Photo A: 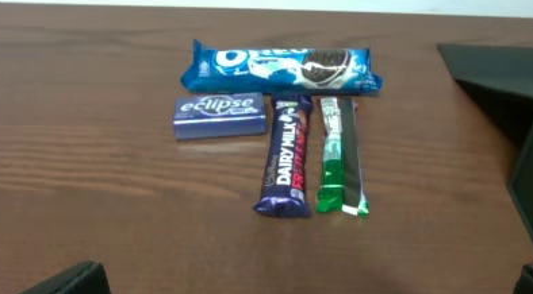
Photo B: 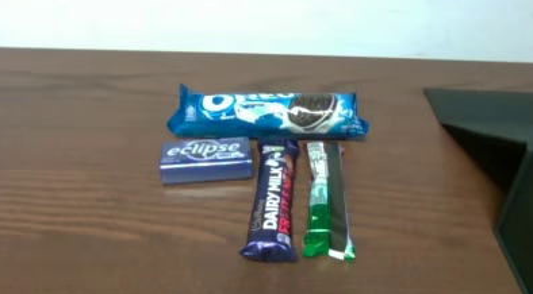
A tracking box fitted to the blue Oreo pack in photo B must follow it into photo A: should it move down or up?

up

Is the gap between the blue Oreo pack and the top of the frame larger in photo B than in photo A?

yes

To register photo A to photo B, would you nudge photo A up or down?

down

